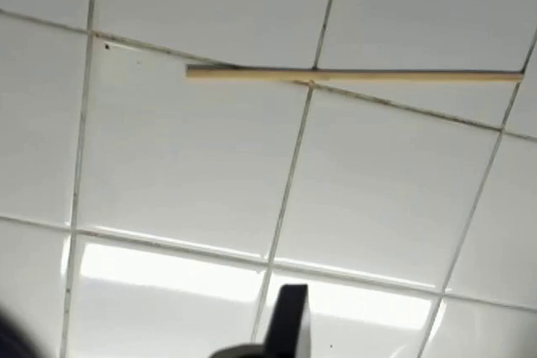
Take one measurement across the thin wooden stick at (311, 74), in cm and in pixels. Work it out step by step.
Real span ≈ 17.8 cm
Endpoints: (186, 72), (521, 78)
Span in the image = √((521 - 186)² + (78 - 72)²) = 335 px
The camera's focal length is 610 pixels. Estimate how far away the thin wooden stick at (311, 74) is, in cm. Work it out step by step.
Depth = focal length · real span / span in the image = 610 · 17.8 / 335 = 32.4 cm
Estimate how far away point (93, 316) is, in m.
0.37
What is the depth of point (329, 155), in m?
0.34
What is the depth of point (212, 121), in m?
0.33
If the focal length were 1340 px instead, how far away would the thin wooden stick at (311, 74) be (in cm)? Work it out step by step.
Depth = focal length · real span / span in the image = 1340 · 17.8 / 335 = 71.2 cm
